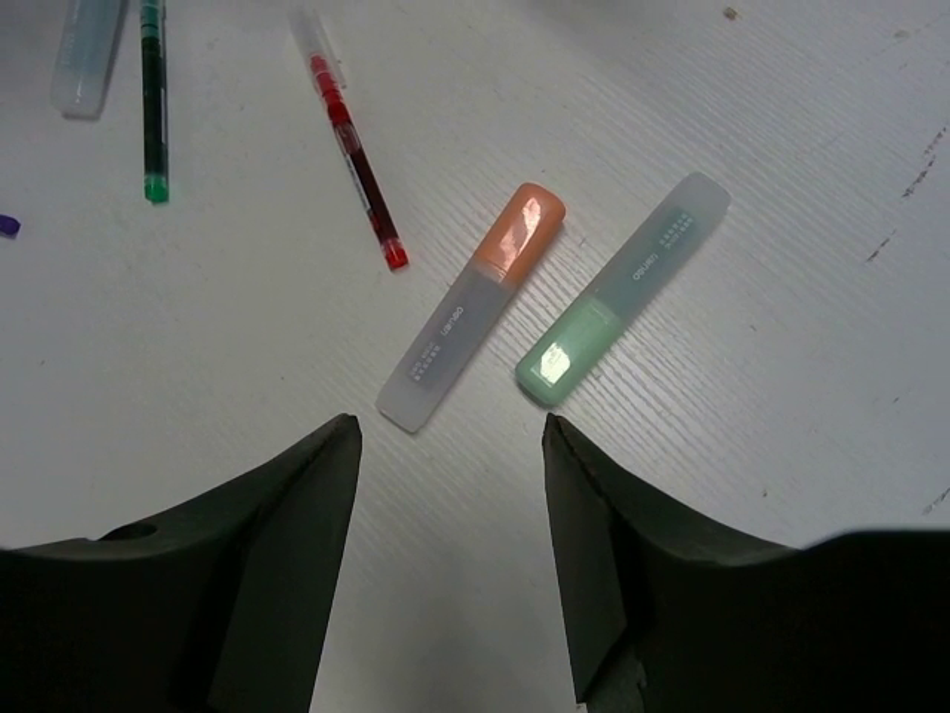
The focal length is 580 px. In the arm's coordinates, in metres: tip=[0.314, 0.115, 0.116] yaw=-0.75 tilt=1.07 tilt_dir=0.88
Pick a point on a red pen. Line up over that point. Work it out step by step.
Red pen: pixel (305, 23)
Spot straight below the gripper: (486, 447)
Offset right in the image ~ -0.092 m
Offset up in the image ~ 0.212 m
Image right, in the arm's axes = (cos(yaw), sin(yaw)) = (cos(-0.75), sin(-0.75)) = (0.732, -0.682)
Image up, in the arm's axes = (-sin(yaw), cos(yaw)) = (0.682, 0.732)
Move = offset right * image right + offset up * image up = -0.092 * (0.732, -0.682) + 0.212 * (0.682, 0.732) = (0.077, 0.218) m
New position = tip + move = (0.314, 0.115) + (0.077, 0.218) = (0.391, 0.333) m
Length of the move = sqrt(0.077**2 + 0.218**2) = 0.231 m
Lined up to begin with (within 0.02 m)? 0.231 >= 0.02, so no
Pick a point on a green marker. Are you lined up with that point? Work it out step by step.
Green marker: pixel (661, 245)
Spot straight below the gripper: (486, 447)
Offset right in the image ~ 0.075 m
Offset up in the image ~ 0.084 m
Image right, in the arm's axes = (cos(yaw), sin(yaw)) = (cos(-0.75), sin(-0.75)) = (0.732, -0.682)
Image up, in the arm's axes = (-sin(yaw), cos(yaw)) = (0.682, 0.732)
Move = offset right * image right + offset up * image up = 0.075 * (0.732, -0.682) + 0.084 * (0.682, 0.732) = (0.112, 0.010) m
New position = tip + move = (0.314, 0.115) + (0.112, 0.010) = (0.426, 0.125) m
Length of the move = sqrt(0.112**2 + 0.010**2) = 0.112 m
Lined up (within 0.02 m)? 0.112 >= 0.02, so no
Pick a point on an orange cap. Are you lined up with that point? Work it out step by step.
Orange cap: pixel (526, 226)
Spot straight below the gripper: (486, 447)
Offset right in the image ~ 0.018 m
Offset up in the image ~ 0.092 m
Image right, in the arm's axes = (cos(yaw), sin(yaw)) = (cos(-0.75), sin(-0.75)) = (0.732, -0.682)
Image up, in the arm's axes = (-sin(yaw), cos(yaw)) = (0.682, 0.732)
Move = offset right * image right + offset up * image up = 0.018 * (0.732, -0.682) + 0.092 * (0.682, 0.732) = (0.076, 0.055) m
New position = tip + move = (0.314, 0.115) + (0.076, 0.055) = (0.390, 0.170) m
Length of the move = sqrt(0.076**2 + 0.055**2) = 0.094 m
Lined up (within 0.02 m)? 0.094 >= 0.02, so no
